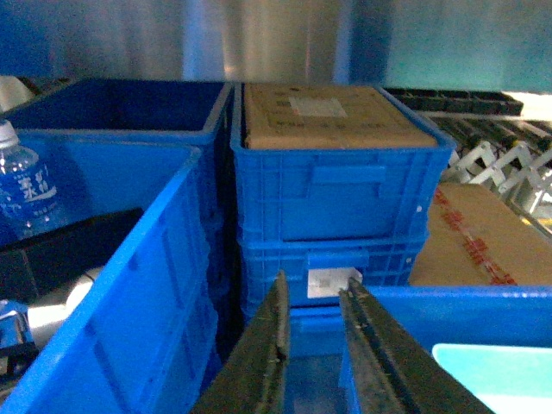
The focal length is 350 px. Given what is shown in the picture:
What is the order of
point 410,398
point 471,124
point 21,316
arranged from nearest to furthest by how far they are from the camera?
point 410,398, point 21,316, point 471,124

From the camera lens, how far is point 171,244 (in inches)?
15.15

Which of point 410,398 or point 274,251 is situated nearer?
point 410,398

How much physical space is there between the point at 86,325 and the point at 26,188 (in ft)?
0.91

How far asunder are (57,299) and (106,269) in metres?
0.14

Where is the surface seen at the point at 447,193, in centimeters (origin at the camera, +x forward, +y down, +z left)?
(96.3, -5.8, -45.0)

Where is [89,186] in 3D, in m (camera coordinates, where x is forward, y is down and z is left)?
(0.512, -0.041, 0.283)

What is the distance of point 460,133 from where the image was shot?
42.29 inches

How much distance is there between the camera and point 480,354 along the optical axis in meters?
0.44

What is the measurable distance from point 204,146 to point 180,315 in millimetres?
239

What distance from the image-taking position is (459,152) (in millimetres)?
1033

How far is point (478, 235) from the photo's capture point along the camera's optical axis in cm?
80.7

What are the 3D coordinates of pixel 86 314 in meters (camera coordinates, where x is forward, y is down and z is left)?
(0.230, 0.066, 0.129)

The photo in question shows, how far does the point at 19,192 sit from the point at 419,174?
522mm

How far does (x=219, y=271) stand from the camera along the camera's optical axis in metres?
0.66

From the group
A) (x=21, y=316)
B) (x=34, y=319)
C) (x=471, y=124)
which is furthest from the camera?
(x=471, y=124)

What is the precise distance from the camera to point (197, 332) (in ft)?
1.67

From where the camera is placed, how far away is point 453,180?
1041 mm

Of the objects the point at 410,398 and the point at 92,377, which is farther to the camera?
the point at 92,377

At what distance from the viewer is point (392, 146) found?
0.49 metres

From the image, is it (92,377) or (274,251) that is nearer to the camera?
(92,377)

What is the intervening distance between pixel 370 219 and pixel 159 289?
0.33 metres

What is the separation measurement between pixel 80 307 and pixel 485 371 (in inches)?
18.81
